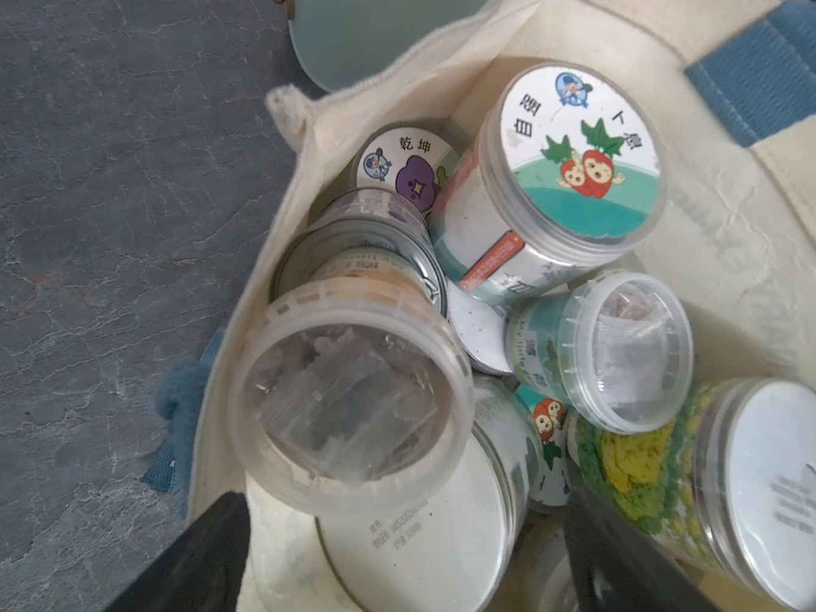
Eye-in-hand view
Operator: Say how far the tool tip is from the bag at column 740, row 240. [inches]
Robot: Roughly 8.0 in.
